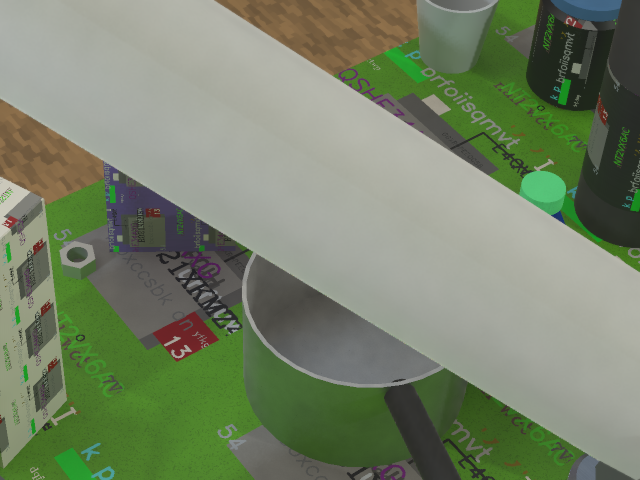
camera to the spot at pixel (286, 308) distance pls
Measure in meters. approx. 1.19 meters
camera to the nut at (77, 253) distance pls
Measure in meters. approx. 1.22 meters
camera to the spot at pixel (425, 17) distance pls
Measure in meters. approx. 1.36 meters
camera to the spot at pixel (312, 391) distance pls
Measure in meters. approx. 1.05 meters
